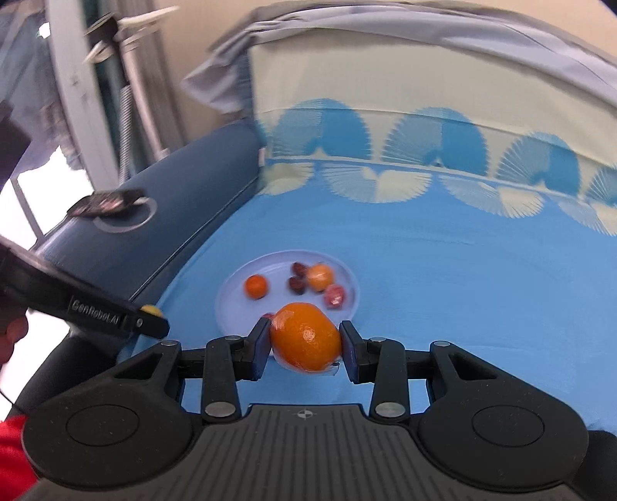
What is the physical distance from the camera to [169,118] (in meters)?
0.927

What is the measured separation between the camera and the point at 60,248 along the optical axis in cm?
31.7

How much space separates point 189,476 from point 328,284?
371 millimetres

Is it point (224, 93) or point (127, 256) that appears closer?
point (127, 256)

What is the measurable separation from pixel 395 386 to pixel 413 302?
33.4 centimetres

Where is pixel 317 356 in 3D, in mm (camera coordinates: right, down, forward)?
(5, 43, 119)

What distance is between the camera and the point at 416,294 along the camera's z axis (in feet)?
1.268

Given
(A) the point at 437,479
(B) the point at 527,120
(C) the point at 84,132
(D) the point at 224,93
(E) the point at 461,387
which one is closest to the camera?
(A) the point at 437,479

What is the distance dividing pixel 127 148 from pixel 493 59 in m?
1.019

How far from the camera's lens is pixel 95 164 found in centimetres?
90.2

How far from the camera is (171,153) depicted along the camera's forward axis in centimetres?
59.0

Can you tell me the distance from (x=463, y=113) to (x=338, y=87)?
310 mm

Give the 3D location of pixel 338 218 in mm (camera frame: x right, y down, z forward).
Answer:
(62, -78, 569)

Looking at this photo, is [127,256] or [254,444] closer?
[254,444]

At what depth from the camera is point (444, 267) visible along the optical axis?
0.418 m

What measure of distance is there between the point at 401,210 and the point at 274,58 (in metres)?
0.516

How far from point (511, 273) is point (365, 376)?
42.1cm

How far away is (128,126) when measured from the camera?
2.229 ft

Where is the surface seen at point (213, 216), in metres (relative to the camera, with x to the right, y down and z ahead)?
(-0.192, -0.087, 0.569)

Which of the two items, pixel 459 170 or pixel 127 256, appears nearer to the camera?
pixel 127 256

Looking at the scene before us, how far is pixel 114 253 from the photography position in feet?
1.177

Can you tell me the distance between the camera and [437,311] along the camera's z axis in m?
0.355

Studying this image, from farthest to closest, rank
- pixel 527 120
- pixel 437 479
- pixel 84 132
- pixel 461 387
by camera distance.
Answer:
pixel 84 132 → pixel 527 120 → pixel 461 387 → pixel 437 479
